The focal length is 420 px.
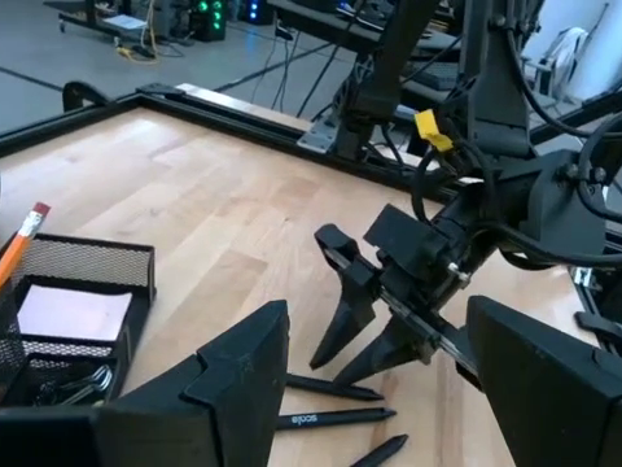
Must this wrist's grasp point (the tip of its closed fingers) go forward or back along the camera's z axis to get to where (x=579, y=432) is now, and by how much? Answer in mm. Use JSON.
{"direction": "back", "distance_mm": 47}

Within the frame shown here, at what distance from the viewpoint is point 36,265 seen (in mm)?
357

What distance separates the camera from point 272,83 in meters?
3.802

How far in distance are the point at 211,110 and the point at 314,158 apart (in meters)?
0.214

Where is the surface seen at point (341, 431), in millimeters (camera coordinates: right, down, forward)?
(23, 145, 305)

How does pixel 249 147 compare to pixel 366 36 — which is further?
pixel 366 36

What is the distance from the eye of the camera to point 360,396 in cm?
32.8

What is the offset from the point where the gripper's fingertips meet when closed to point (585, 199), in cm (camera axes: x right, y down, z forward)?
(16.1, -4.3, 15.2)

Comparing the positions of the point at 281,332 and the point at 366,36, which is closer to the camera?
the point at 281,332

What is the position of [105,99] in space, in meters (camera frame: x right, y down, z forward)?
(-0.315, -0.206, 0.663)

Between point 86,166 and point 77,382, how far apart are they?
352 millimetres

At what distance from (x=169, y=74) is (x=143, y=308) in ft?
11.855

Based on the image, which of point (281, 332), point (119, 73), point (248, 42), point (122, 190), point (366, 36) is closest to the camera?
point (281, 332)

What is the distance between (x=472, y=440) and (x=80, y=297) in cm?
33.6

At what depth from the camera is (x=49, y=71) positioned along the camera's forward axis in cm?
309.7

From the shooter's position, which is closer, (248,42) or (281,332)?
(281,332)

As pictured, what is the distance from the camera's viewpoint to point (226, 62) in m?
4.188

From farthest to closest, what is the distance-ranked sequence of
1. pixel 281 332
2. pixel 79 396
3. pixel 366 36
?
pixel 366 36 > pixel 79 396 > pixel 281 332

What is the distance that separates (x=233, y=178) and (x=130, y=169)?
0.132 m

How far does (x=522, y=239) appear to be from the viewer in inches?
10.17

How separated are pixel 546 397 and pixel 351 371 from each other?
26.2 cm

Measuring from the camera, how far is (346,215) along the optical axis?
0.571m

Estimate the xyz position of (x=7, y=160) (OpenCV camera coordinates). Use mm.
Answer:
(-359, -87, 516)

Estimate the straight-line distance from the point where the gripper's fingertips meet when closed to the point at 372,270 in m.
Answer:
0.222

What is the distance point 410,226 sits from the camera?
0.281 m

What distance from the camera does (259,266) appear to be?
447 mm

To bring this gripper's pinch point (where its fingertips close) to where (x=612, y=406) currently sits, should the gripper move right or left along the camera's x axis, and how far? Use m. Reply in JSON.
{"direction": "right", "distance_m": 0.025}
